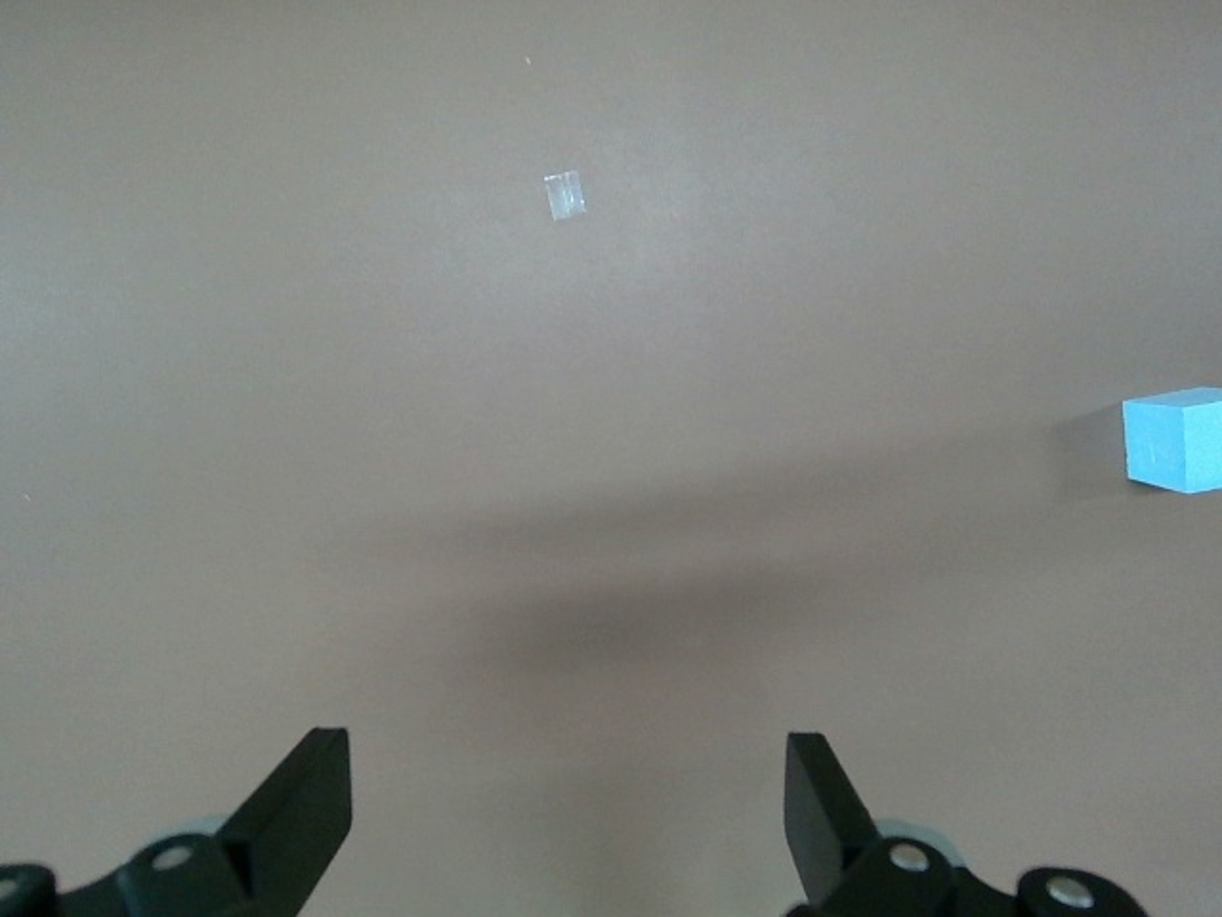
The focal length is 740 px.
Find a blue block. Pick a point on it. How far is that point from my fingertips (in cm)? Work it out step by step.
Where the fingertips would meet: pixel (570, 746), depth ≈ 16.4 cm
Blue block: pixel (1171, 440), depth ≈ 51.2 cm
Ahead = object depth - fingertip depth = 51.2 - 16.4 = 34.8 cm
Right of the fingertips ≈ 39.7 cm
Down from the fingertips ≈ -8.1 cm
Straight-line distance = √(ahead² + right² + down²) = √(34.8² + 39.7² + (-8.1)²) = 53.4 cm
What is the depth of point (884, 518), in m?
0.564
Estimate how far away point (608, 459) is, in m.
0.559
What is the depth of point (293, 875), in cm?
12.5
